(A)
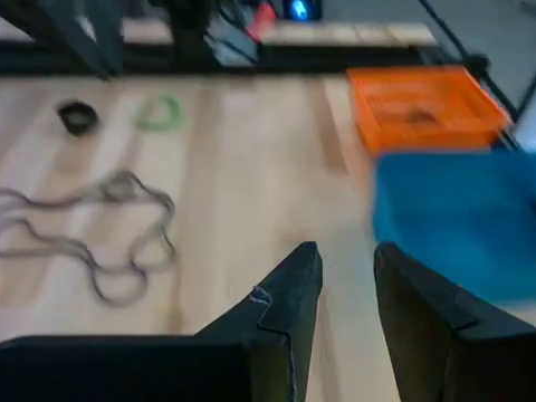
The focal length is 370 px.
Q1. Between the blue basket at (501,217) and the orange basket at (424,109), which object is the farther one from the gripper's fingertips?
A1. the orange basket

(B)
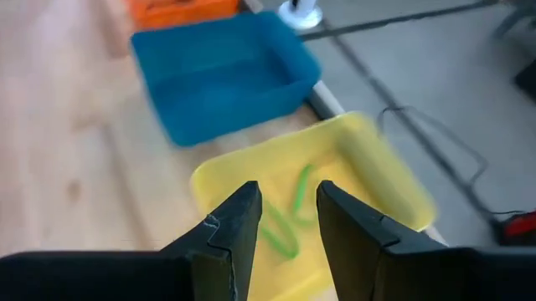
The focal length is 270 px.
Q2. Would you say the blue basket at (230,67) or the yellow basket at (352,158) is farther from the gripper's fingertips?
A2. the blue basket

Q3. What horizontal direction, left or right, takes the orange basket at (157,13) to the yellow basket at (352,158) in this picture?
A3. right

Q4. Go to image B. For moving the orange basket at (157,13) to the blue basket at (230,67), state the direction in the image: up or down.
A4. down

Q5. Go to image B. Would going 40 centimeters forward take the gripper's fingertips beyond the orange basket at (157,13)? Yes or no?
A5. yes

